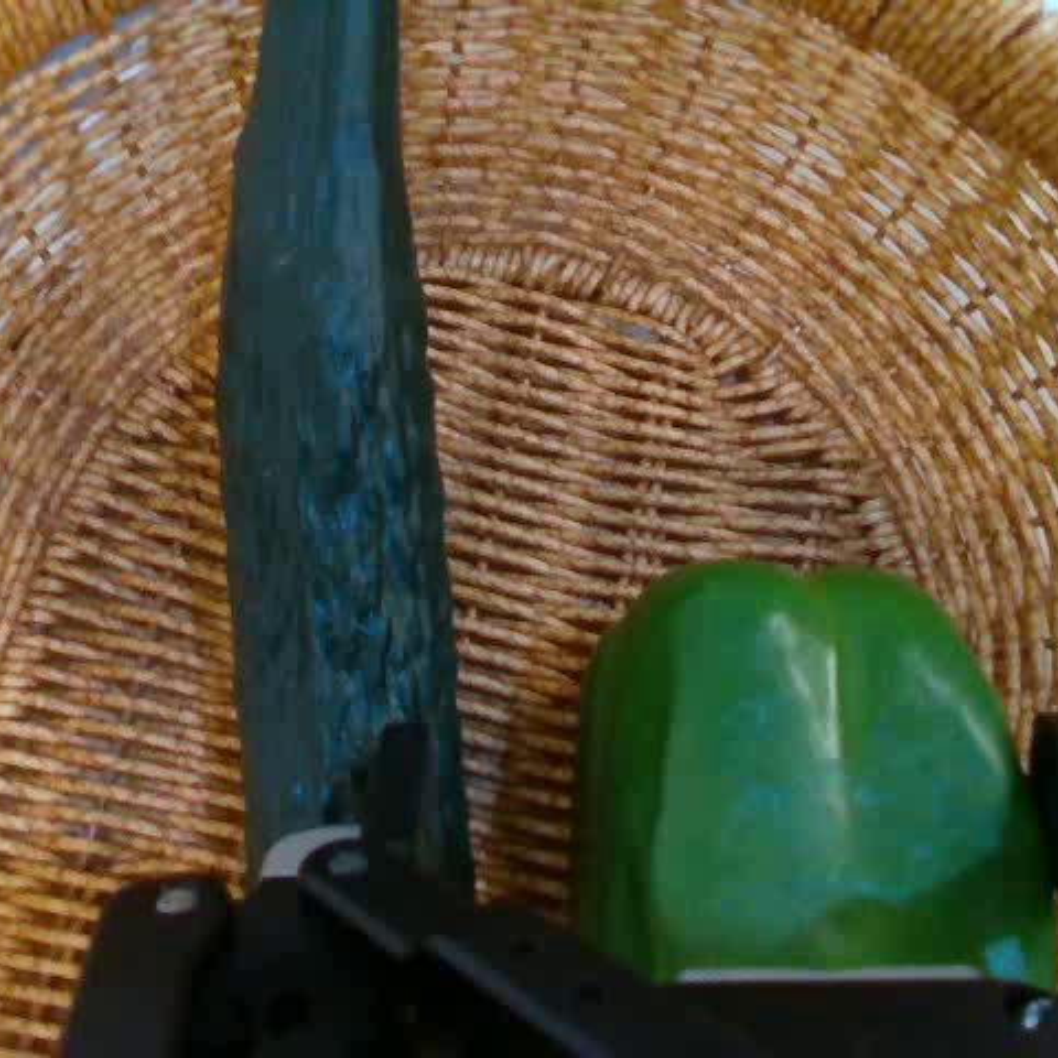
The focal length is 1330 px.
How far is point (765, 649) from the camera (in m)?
0.20
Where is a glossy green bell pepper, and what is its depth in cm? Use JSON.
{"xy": [803, 772], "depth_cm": 18.8}
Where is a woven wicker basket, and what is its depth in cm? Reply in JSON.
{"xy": [12, 549], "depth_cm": 25.0}
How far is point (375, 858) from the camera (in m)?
0.13
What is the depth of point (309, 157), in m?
0.20
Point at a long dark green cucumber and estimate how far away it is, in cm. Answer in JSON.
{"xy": [331, 441], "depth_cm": 19.8}
